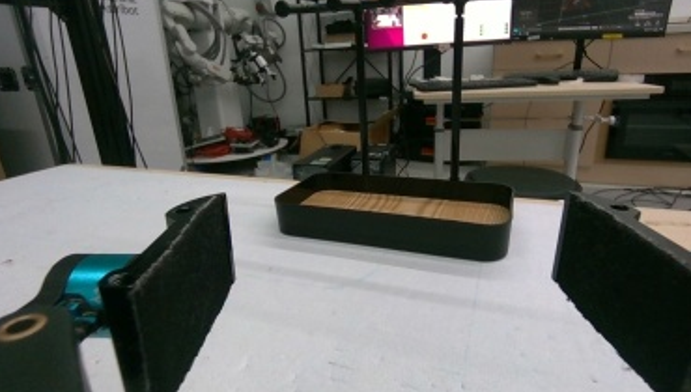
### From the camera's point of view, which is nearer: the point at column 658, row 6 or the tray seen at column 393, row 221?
The tray seen at column 393, row 221 is in front.

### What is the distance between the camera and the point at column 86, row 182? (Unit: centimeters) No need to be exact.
About 56 cm.

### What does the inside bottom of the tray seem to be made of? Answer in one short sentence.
It seems to be made of wood or a wood-look material.

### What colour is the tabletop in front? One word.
White

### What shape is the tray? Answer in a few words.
A rectangle with rounded corners

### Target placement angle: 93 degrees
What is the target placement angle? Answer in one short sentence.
The target placement angle is 93 degrees.

